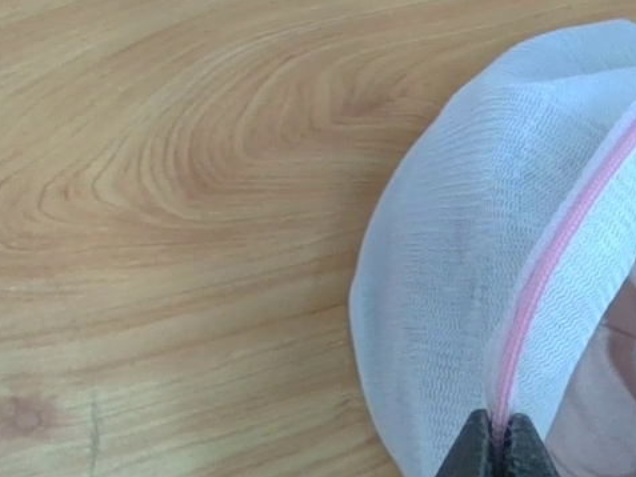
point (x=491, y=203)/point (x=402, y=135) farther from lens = Point (x=402, y=135)
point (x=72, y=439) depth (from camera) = 23.7 centimetres
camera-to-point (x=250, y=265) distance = 25.2 centimetres
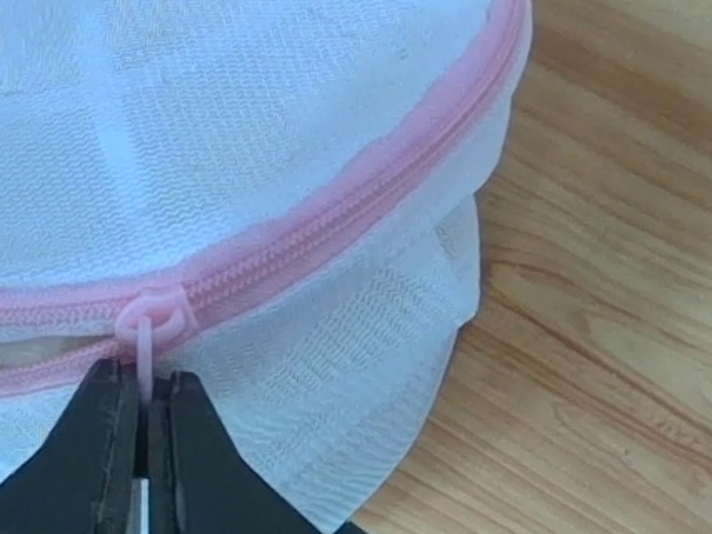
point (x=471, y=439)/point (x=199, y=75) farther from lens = Point (x=471, y=439)
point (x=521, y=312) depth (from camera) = 26.5 centimetres
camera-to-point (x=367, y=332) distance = 17.5 centimetres
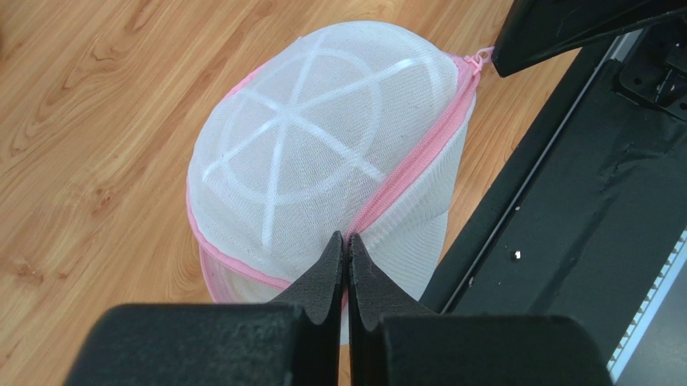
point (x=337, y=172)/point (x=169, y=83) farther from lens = Point (x=169, y=83)
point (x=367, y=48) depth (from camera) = 17.3 centimetres
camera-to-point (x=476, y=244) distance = 28.8 centimetres
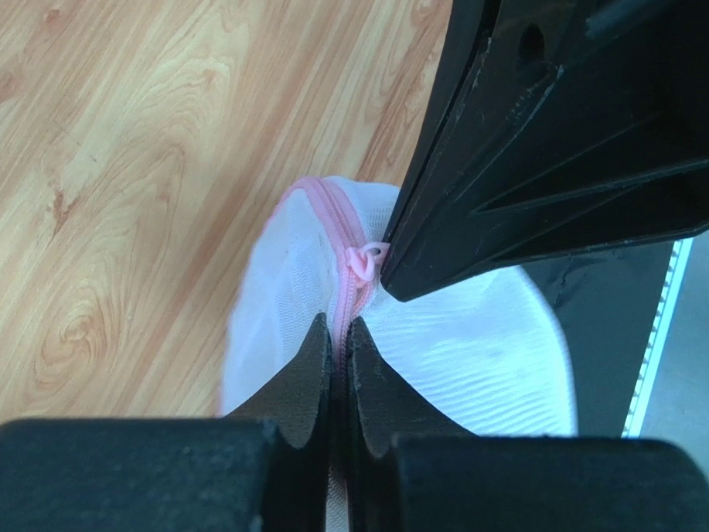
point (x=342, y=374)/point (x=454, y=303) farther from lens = Point (x=454, y=303)
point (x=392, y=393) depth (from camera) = 9.1 centimetres
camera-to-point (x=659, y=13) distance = 7.4 centimetres
